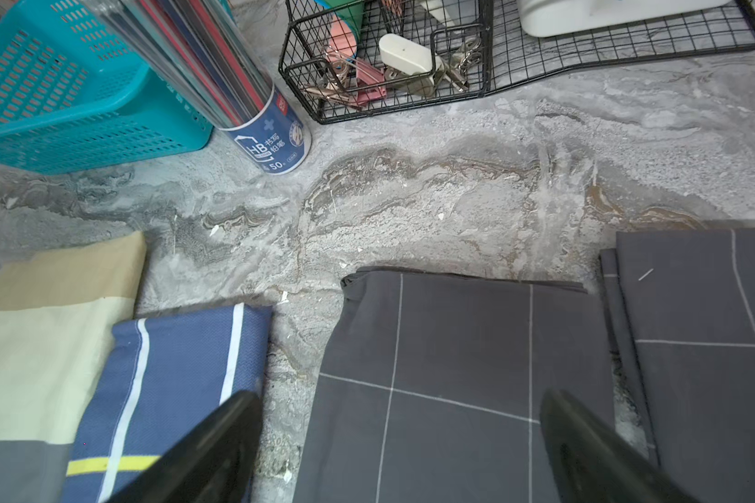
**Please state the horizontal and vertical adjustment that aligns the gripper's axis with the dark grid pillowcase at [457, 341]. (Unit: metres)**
0.032 metres to the right / 0.070 metres down.

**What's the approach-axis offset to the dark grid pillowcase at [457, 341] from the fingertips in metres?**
0.097 metres.

